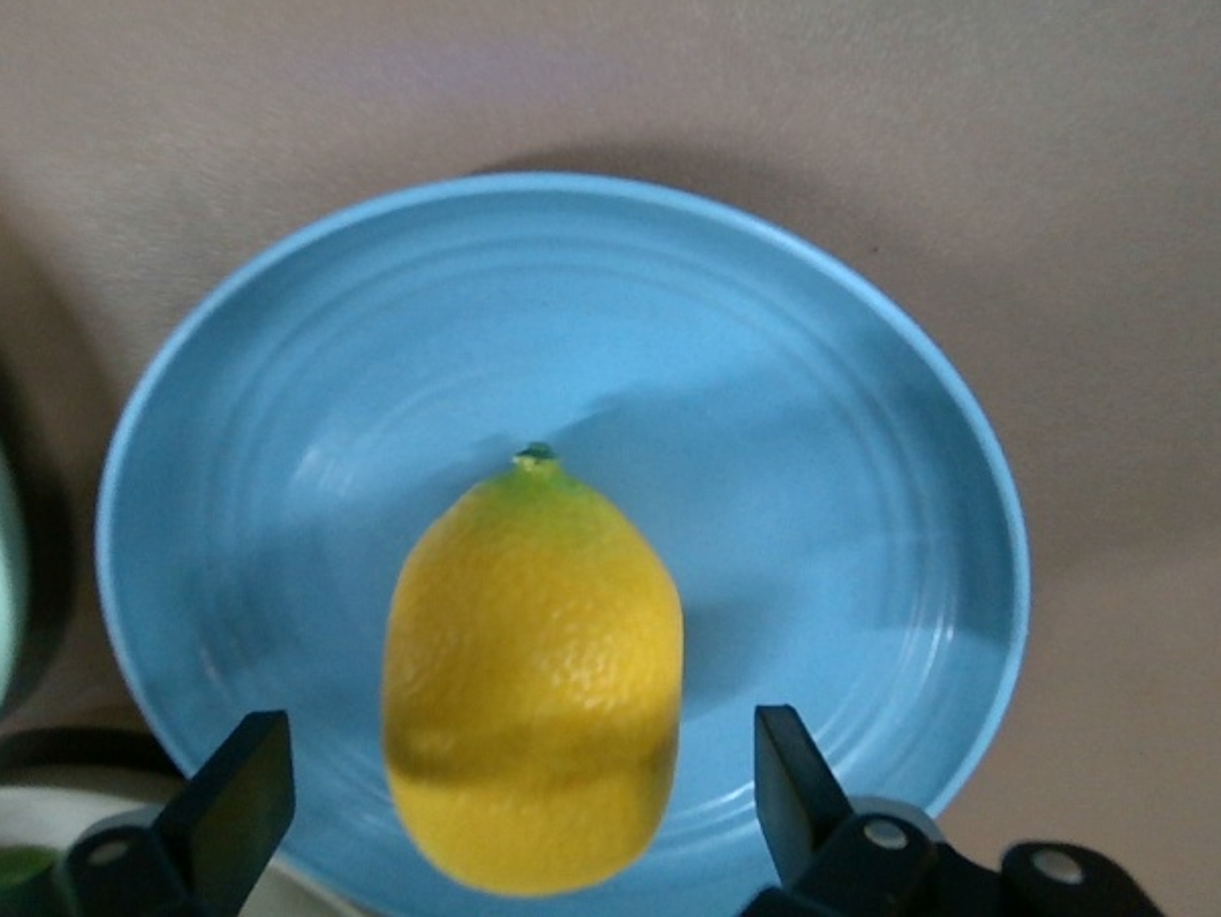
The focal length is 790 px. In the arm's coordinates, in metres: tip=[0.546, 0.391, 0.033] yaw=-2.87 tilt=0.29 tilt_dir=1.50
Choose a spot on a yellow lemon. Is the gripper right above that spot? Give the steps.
Yellow lemon: at (532, 678)
Spot straight below the gripper: (525, 719)
Offset right in the picture ~ 0.006 m
Offset up in the picture ~ 0.028 m
Picture right, in the arm's axes = (cos(yaw), sin(yaw)) = (cos(-2.87), sin(-2.87)) = (-0.963, -0.268)
Picture up, in the arm's axes = (-sin(yaw), cos(yaw)) = (0.268, -0.963)
Move = offset right * picture right + offset up * picture up = 0.006 * (-0.963, -0.268) + 0.028 * (0.268, -0.963) = (0.002, -0.029) m
New position = tip + move = (0.546, 0.391) + (0.002, -0.029) = (0.548, 0.362) m
Length of the move = sqrt(0.002**2 + (-0.029)**2) = 0.029 m
Lined up (within 0.02 m)? 0.029 >= 0.02, so no
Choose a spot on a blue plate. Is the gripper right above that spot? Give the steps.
Blue plate: at (836, 471)
Spot straight below the gripper: (525, 719)
Offset right in the picture ~ 0.063 m
Offset up in the picture ~ 0.049 m
Picture right, in the arm's axes = (cos(yaw), sin(yaw)) = (cos(-2.87), sin(-2.87)) = (-0.963, -0.268)
Picture up, in the arm's axes = (-sin(yaw), cos(yaw)) = (0.268, -0.963)
Move = offset right * picture right + offset up * picture up = 0.063 * (-0.963, -0.268) + 0.049 * (0.268, -0.963) = (-0.048, -0.064) m
New position = tip + move = (0.546, 0.391) + (-0.048, -0.064) = (0.498, 0.327) m
Length of the move = sqrt((-0.048)**2 + (-0.064)**2) = 0.080 m
Lined up (within 0.02 m)? 0.080 >= 0.02, so no
